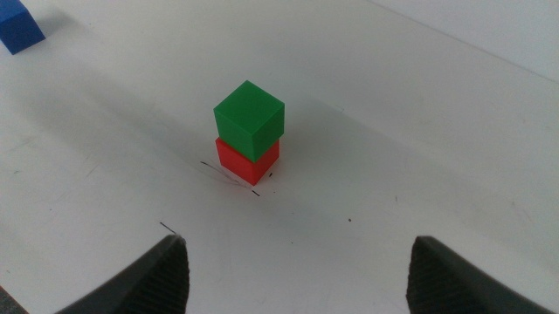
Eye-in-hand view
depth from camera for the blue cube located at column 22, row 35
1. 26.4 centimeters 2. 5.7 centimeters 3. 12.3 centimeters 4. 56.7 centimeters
4.

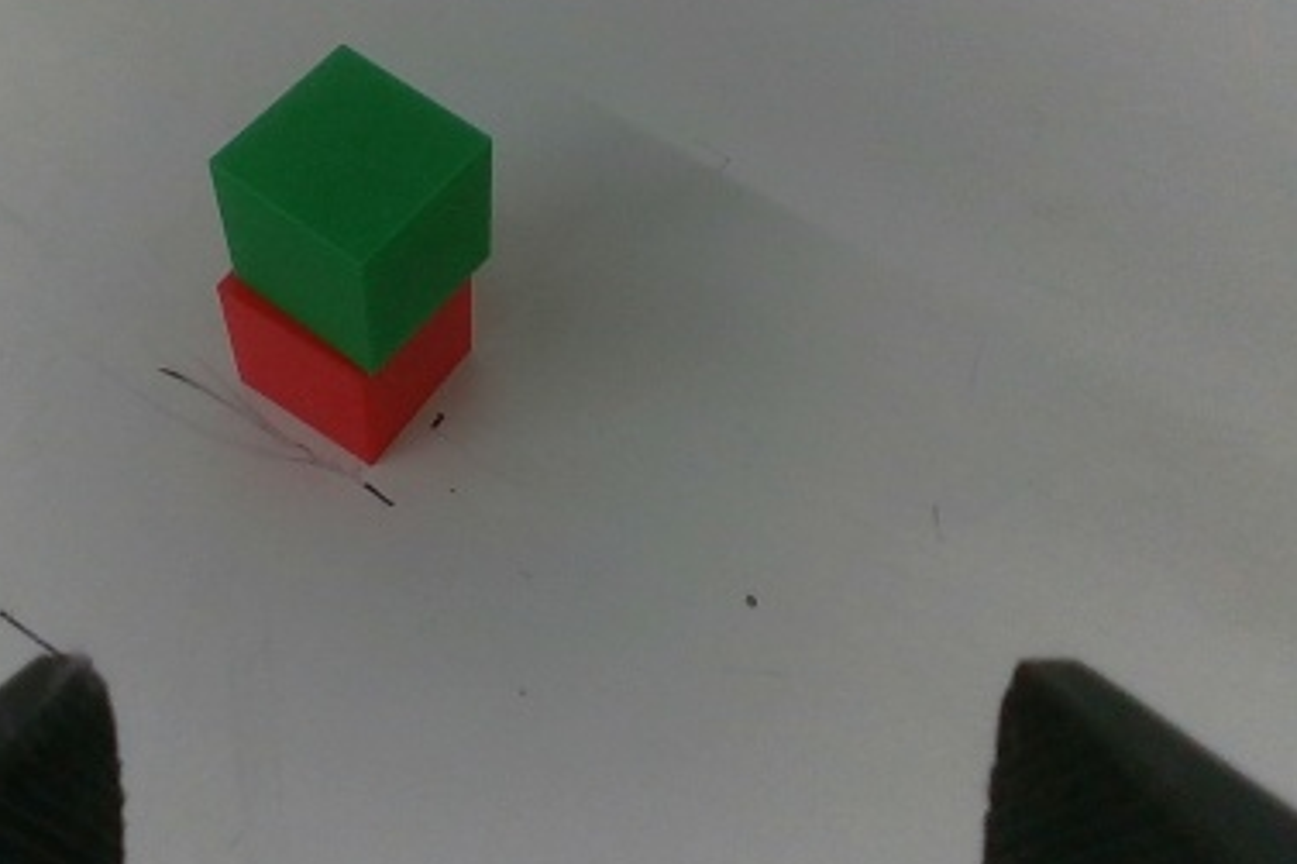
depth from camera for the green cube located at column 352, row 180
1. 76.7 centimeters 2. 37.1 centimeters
2.

